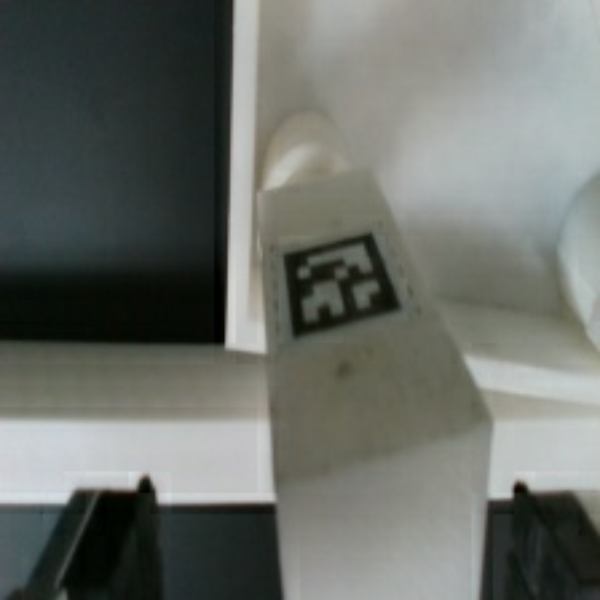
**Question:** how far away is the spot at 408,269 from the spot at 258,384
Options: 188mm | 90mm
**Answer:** 90mm

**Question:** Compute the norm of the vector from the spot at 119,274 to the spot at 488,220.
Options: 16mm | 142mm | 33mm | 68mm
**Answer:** 142mm

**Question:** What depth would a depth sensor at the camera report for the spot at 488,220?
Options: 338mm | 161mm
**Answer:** 161mm

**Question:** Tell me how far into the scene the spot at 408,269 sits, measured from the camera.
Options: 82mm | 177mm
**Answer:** 82mm

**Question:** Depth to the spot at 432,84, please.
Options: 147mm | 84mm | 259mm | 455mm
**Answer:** 147mm

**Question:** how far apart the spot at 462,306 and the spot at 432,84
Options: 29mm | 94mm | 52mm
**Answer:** 52mm

